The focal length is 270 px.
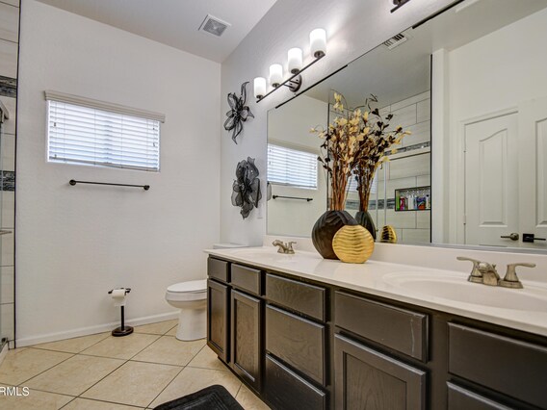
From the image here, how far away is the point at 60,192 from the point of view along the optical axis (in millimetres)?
2329

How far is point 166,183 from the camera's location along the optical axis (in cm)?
283

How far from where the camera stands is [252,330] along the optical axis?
1497mm

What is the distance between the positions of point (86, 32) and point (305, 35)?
2034 millimetres

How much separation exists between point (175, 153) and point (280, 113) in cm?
130

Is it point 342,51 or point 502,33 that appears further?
point 342,51

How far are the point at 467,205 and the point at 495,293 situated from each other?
15.8 inches

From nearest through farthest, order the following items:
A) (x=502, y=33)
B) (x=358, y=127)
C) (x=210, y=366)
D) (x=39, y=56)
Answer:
1. (x=502, y=33)
2. (x=358, y=127)
3. (x=210, y=366)
4. (x=39, y=56)

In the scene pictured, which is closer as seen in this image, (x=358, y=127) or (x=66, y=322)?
(x=358, y=127)

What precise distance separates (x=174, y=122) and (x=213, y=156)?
0.54 metres

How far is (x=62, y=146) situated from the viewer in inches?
92.8

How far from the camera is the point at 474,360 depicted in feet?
2.18

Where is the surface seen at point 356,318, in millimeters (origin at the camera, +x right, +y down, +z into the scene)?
(285, 389, 943)

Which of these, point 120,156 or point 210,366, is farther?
point 120,156

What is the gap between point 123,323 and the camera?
2.44 meters

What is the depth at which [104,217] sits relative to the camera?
99.1 inches

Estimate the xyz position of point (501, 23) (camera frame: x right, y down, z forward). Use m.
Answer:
(0.88, -0.71, 1.08)

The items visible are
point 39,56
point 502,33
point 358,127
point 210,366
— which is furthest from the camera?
point 39,56

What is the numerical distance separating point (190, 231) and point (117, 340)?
1171 mm

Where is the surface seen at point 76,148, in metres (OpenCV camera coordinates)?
(-1.77, -0.51, 2.41)

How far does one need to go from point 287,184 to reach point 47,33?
2.43 metres

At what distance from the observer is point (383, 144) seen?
1.50 m

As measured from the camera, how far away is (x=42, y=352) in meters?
2.07
